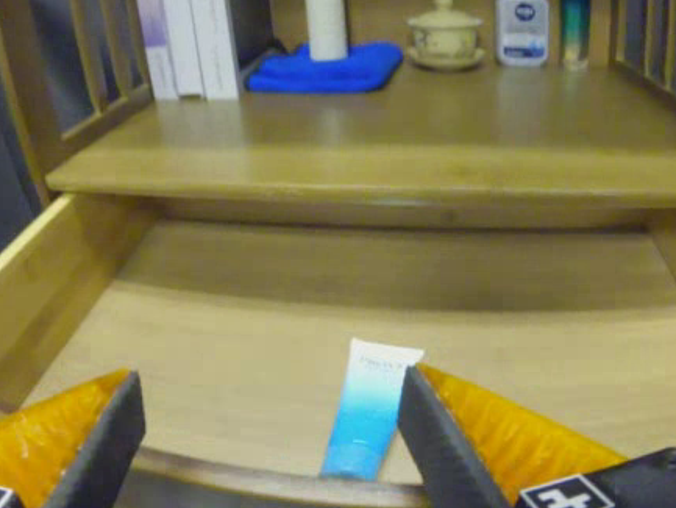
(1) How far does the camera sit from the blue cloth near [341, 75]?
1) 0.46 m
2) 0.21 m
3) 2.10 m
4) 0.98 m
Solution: 1)
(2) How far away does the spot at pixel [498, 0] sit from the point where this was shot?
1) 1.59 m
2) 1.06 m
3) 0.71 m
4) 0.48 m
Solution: 4)
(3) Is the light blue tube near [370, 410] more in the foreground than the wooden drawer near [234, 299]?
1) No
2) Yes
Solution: 2)
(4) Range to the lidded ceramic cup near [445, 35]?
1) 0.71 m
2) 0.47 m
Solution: 2)
